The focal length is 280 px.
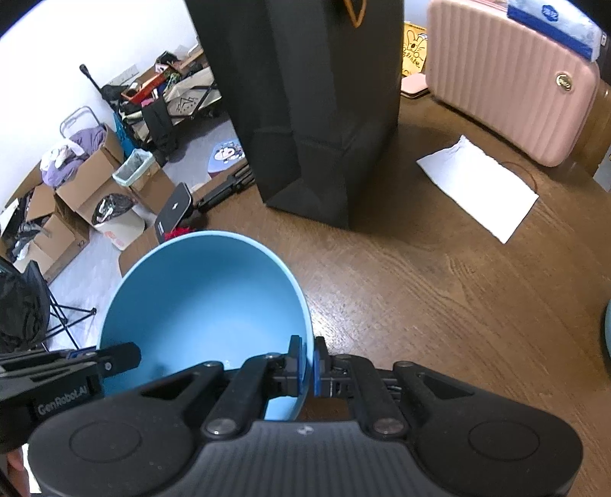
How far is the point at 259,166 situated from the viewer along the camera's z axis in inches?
12.39

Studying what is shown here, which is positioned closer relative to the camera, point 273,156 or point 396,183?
point 273,156

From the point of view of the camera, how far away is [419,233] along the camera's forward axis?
1.094ft

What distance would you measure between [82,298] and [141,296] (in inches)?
70.85

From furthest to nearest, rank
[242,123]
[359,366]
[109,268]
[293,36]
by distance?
[109,268], [242,123], [293,36], [359,366]

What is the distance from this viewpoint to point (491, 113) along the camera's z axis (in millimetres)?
354

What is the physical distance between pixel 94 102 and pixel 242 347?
2282mm

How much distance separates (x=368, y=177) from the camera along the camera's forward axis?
1.158 feet

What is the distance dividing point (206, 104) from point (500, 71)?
71.61 inches

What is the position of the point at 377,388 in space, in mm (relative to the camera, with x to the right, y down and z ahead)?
(20, 32, 75)

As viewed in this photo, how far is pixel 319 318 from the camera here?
311 millimetres

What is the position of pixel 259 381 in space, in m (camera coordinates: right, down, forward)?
(-0.014, 0.031, 0.080)

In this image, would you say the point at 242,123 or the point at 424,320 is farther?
the point at 424,320

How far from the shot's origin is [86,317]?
49.02 inches

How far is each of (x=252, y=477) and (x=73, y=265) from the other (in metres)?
2.272

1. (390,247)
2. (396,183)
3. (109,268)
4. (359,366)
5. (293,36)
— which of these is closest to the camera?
(359,366)

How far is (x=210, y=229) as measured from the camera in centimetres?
39.7

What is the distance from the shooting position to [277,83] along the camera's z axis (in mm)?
210

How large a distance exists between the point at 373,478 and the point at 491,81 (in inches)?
20.68

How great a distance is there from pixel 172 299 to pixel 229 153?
132.1cm

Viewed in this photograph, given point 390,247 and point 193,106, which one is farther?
point 193,106

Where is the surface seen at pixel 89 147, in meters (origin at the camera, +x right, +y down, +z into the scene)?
(-1.403, -0.826, 1.287)

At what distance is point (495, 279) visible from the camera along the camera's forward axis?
28.8cm
